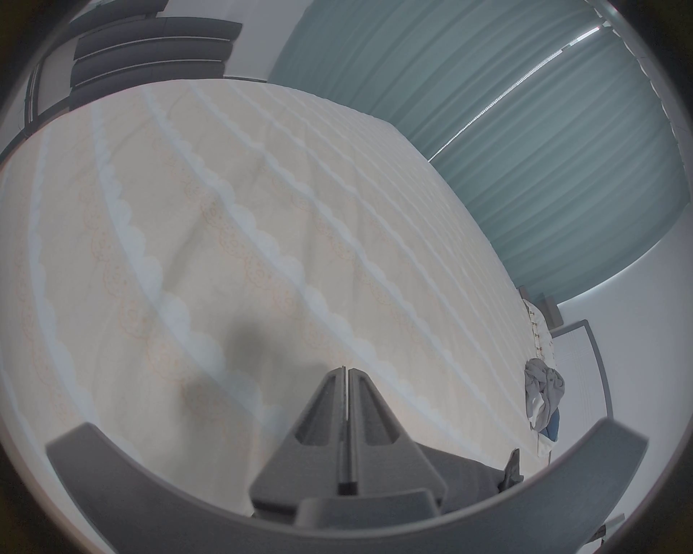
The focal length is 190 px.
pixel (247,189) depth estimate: 6 inches
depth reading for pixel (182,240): 4 inches
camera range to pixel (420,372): 7 inches
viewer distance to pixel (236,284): 4 inches
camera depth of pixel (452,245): 16 inches
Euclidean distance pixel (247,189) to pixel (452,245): 17 inches
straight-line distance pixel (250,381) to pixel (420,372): 6 inches
